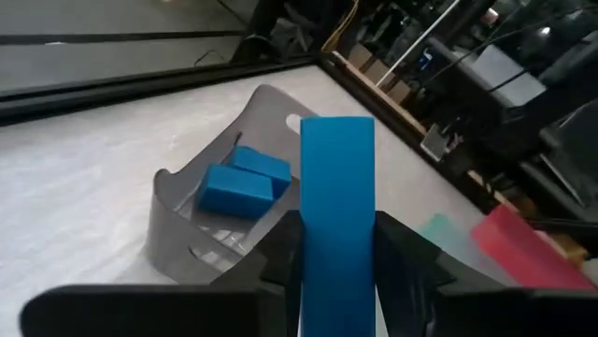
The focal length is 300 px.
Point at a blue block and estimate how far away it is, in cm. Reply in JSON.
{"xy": [235, 190], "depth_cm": 26.5}
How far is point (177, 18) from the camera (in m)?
2.511
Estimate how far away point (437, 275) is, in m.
0.061
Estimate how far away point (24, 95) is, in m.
0.249
